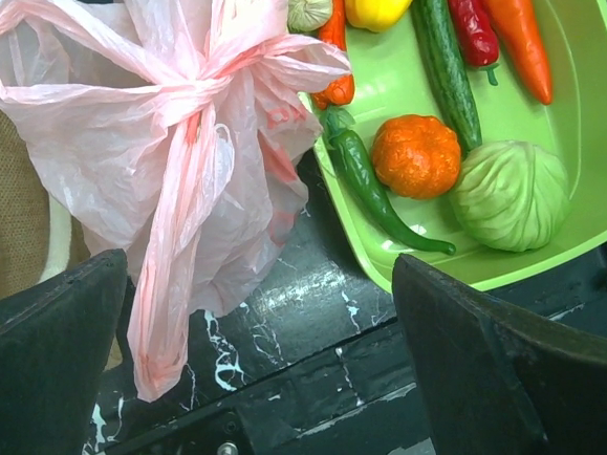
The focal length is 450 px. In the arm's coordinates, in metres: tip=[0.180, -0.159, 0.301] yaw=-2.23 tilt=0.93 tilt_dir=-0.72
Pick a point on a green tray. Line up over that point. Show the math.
Green tray: at (583, 89)
Going straight down, the gripper lands at: (242, 247)
Offset right in the picture: about 0.325 m
Offset up in the picture: about 0.144 m
Picture right, in the arm's axes = (cos(yaw), sin(yaw)) = (cos(-2.23), sin(-2.23)) = (-0.612, -0.790)
Picture up, in the arm's axes = (-sin(yaw), cos(yaw)) = (0.790, -0.612)
Move = offset right * picture right + offset up * picture up = 0.325 * (-0.612, -0.790) + 0.144 * (0.790, -0.612) = (-0.085, -0.345) m
Goal = tip + move = (0.180, -0.159) + (-0.085, -0.345) = (0.095, -0.504) m
Distance to move = sqrt((-0.085)^2 + (-0.345)^2) = 0.355 m
Lined up before moving (within 0.02 m)? 0.355 >= 0.02, so no
